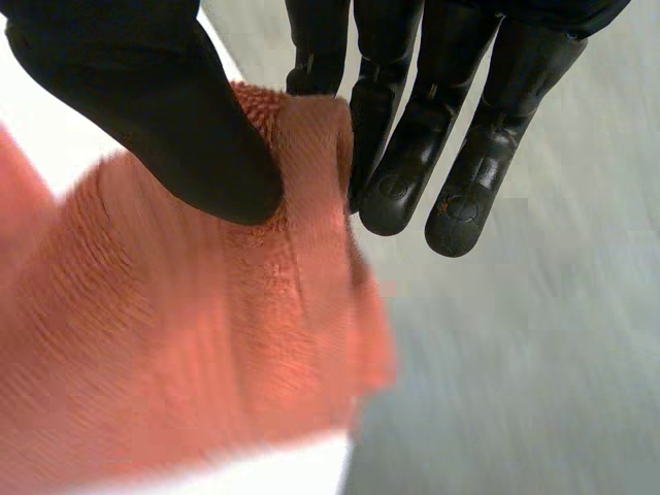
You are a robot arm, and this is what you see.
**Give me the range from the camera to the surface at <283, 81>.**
0.576 meters

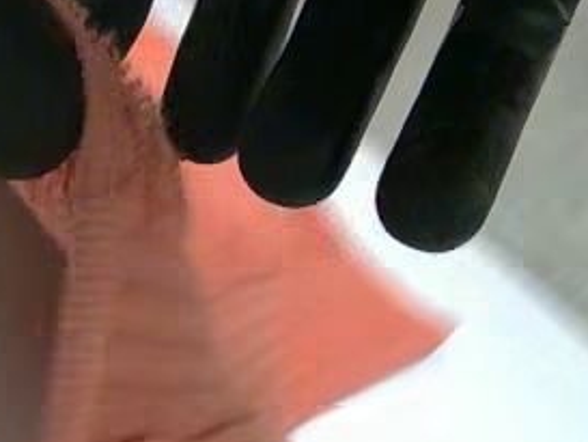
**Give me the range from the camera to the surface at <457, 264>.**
0.614 meters

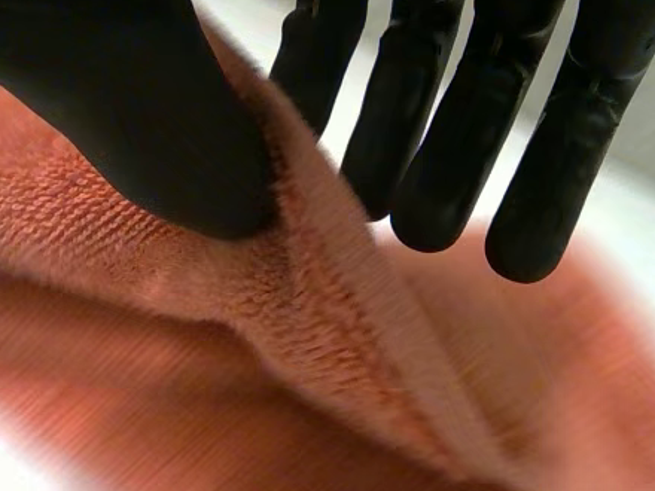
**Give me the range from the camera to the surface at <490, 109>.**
0.127 meters

